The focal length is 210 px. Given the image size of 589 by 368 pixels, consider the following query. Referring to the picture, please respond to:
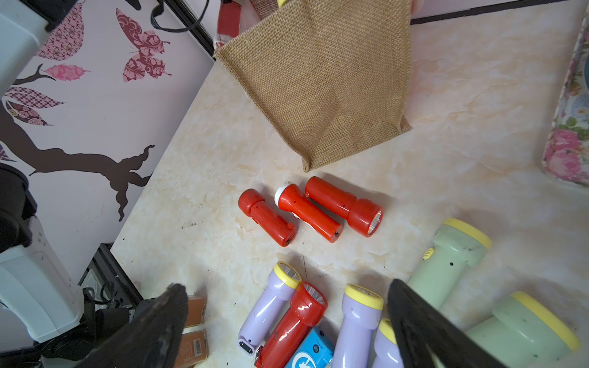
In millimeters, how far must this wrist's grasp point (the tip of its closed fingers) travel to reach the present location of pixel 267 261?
289

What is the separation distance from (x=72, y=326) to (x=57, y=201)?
38.1cm

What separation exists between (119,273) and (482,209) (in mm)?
768

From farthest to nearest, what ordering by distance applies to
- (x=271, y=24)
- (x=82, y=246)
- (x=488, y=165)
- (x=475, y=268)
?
(x=82, y=246) > (x=488, y=165) > (x=475, y=268) > (x=271, y=24)

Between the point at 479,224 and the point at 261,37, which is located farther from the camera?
the point at 479,224

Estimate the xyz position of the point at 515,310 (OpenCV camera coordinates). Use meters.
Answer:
(0.211, 0.115, 0.190)

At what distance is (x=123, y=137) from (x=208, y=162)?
324 mm

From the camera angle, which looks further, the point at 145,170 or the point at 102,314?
the point at 145,170

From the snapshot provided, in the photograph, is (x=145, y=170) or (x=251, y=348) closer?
(x=251, y=348)

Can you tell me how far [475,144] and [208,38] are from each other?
0.85 metres

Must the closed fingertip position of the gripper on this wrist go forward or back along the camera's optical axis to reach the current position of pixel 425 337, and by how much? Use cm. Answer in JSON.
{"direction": "back", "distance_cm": 2.2}

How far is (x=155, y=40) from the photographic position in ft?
2.15

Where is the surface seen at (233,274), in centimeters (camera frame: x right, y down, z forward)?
(-10.0, 17.2, 38.7)

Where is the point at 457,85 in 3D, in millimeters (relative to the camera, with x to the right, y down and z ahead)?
(274, -137, 330)

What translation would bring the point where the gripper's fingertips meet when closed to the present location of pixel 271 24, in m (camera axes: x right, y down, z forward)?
(-0.015, -0.184, 0.099)

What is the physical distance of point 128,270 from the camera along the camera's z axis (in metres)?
0.54

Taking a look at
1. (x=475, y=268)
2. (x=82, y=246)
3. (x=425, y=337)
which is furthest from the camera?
(x=82, y=246)

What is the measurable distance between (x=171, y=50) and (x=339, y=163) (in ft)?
2.27

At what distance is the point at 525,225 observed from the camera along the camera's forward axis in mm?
237

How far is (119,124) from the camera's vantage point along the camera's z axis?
627 millimetres

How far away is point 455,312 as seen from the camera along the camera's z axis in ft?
0.78

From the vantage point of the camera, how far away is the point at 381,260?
288mm

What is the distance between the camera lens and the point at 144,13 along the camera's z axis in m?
0.62

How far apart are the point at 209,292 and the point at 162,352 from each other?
367mm

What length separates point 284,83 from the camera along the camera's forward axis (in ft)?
0.79

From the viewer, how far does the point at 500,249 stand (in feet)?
0.79

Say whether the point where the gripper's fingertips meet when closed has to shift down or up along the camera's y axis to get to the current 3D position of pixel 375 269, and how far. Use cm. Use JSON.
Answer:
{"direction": "down", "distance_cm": 7.0}
